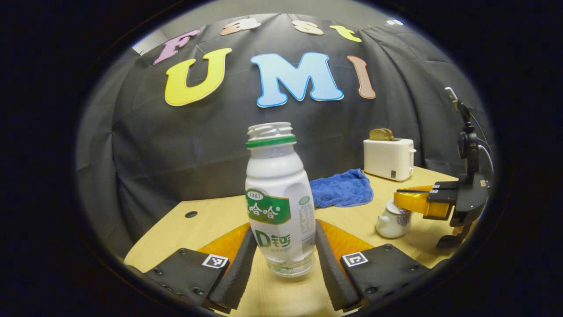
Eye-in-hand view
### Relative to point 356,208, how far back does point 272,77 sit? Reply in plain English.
It's 15.9 centimetres deeper.

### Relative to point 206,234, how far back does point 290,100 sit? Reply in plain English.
It's 21.7 centimetres deeper.

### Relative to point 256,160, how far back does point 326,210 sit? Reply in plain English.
It's 25.8 centimetres deeper.

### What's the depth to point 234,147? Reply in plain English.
Maybe 51.2 centimetres.

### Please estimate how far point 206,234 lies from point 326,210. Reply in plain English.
They're about 34.9 centimetres apart.

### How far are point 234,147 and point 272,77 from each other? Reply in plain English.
Looks like 36.7 centimetres.

